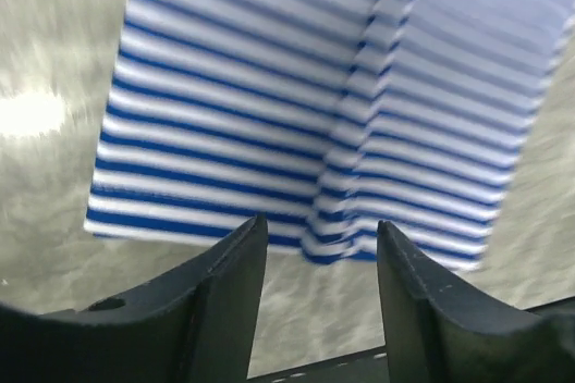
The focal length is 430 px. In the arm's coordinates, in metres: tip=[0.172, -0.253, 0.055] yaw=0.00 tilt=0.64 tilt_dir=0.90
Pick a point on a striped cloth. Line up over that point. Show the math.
Striped cloth: pixel (333, 74)
Going straight down, the gripper lands at: (282, 182)
Error right in the picture ≈ 0.024 m
Error up in the picture ≈ 0.046 m
Picture right, in the arm's axes = (cos(yaw), sin(yaw)) = (cos(0.00), sin(0.00)) = (1.000, 0.000)
Picture up, in the arm's axes = (-sin(yaw), cos(yaw)) = (0.000, 1.000)
Move = error right · picture right + error up · picture up = 0.024 · (1.000, 0.000) + 0.046 · (0.000, 1.000) = (0.024, 0.046) m
New position = tip + move = (0.172, -0.253) + (0.024, 0.046) = (0.196, -0.207) m
Distance to move = √(0.024² + 0.046²) = 0.052 m
Lined up to begin with (within 0.02 m)? 0.052 ≥ 0.02, so no
